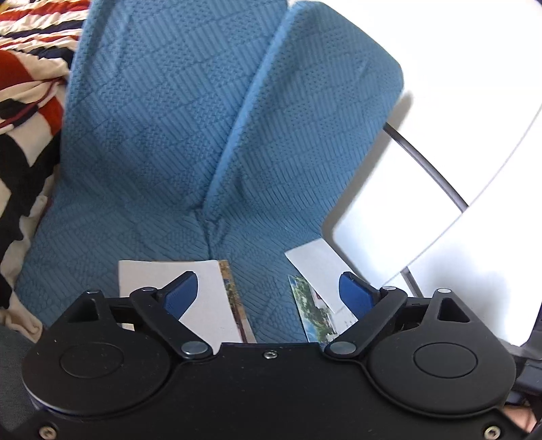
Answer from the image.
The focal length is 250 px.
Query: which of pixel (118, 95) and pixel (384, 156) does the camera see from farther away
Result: pixel (384, 156)
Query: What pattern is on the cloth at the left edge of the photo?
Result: Multicoloured stripes.
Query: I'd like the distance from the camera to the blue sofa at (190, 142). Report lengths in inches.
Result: 18.8 inches
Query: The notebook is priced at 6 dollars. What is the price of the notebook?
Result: The notebook costs 6 dollars.
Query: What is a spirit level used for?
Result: A spirit level is used to check whether a surface is perfectly horizontal or vertical.
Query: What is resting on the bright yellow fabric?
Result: The fabric is blue, not yellow; papers or books are on it.
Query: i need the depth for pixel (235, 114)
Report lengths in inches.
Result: 18.3 inches
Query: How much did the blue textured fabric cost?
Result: The photo can't show that.
